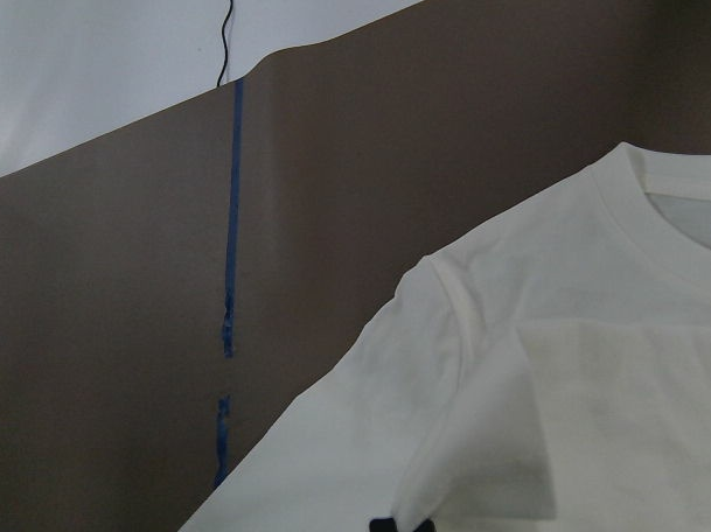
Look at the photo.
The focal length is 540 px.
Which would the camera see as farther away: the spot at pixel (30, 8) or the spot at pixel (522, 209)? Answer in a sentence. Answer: I think the spot at pixel (30, 8).
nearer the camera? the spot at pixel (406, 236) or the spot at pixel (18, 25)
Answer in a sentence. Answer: The closer one is the spot at pixel (406, 236).
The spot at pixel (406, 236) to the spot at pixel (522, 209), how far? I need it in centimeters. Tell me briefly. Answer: About 8 centimeters, straight-line.
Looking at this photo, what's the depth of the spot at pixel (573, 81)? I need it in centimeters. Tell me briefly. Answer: Roughly 34 centimeters from the viewpoint.
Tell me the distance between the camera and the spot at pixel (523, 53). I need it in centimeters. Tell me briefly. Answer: Close to 36 centimeters.
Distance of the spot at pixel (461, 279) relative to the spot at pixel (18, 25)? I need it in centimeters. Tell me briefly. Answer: About 107 centimeters.
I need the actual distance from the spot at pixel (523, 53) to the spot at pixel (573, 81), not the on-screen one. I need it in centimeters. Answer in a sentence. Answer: I get 4 centimeters.
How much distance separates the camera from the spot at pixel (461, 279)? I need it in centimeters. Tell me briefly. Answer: Estimated at 34 centimeters.
